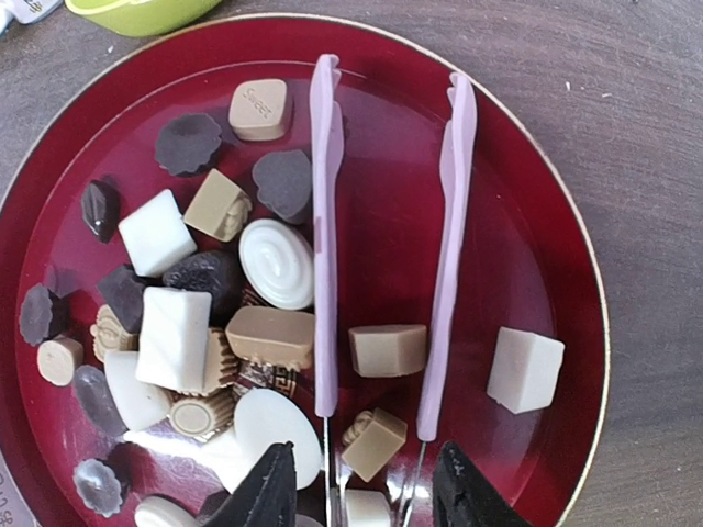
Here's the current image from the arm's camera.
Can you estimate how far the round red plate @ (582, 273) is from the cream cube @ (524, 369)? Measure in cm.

The distance is about 4.2 cm.

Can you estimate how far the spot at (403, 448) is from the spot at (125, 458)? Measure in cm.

The distance is about 13.2 cm.

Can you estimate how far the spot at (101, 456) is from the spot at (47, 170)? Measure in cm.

The distance is about 15.3 cm.

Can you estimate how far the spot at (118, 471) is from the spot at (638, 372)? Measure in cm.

The distance is about 24.4 cm.

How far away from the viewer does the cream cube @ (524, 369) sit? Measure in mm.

111 mm, roughly.

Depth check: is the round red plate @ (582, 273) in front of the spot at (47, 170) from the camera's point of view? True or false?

True.

